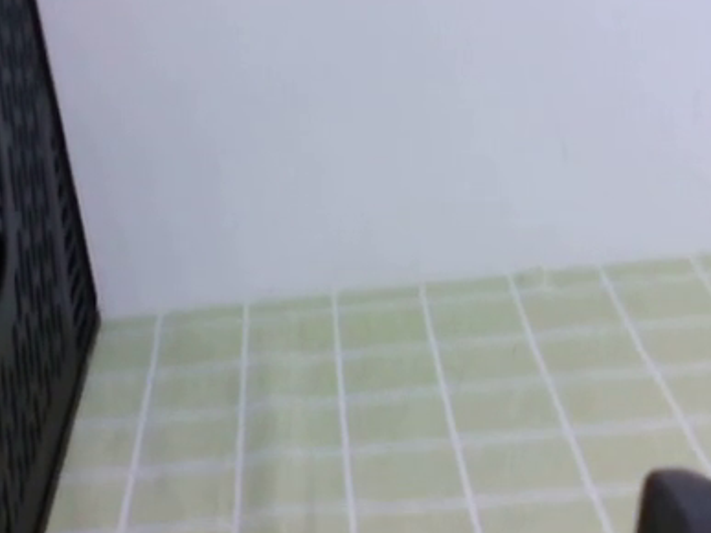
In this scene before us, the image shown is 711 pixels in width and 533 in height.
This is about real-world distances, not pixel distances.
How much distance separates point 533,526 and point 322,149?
222 millimetres

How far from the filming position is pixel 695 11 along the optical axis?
21.37 inches

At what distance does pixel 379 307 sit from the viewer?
570mm

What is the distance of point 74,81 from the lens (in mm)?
532

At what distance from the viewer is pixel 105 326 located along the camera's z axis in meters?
0.57

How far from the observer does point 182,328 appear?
568 millimetres

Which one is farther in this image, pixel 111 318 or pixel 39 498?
pixel 111 318

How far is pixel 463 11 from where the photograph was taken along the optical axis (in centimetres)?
53.3

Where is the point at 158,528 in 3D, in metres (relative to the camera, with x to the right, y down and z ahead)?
(-0.077, 0.103, 0.433)

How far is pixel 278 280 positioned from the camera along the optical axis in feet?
1.93

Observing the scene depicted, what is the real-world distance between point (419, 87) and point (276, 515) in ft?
0.74

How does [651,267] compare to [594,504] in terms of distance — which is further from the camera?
[651,267]

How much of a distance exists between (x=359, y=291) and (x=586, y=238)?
121 mm

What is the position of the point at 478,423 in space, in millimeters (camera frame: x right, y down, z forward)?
(52, 67, 479)

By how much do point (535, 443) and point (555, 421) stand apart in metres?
0.02

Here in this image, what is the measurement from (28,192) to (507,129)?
0.24m

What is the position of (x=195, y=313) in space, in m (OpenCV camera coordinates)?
(-0.084, 0.025, 0.580)

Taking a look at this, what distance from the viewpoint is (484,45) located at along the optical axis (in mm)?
541

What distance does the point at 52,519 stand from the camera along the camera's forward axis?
44.3 centimetres

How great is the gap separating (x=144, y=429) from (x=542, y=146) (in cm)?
24.2
